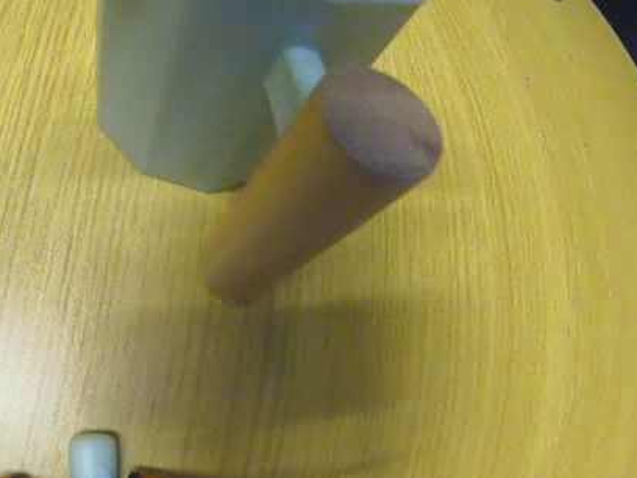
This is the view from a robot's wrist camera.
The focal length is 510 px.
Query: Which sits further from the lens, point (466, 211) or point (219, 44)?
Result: Point (466, 211).
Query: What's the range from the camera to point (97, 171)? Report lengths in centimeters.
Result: Around 15.4 cm.
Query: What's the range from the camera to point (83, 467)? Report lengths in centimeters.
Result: Around 11.6 cm.
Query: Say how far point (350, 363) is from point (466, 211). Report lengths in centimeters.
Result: Around 9.6 cm.
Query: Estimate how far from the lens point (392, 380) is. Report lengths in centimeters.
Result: Around 17.7 cm.
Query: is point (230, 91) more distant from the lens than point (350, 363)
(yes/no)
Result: No.
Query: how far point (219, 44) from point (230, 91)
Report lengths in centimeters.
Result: Around 1.6 cm.
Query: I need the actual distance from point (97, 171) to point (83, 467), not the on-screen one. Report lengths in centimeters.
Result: Around 10.9 cm.
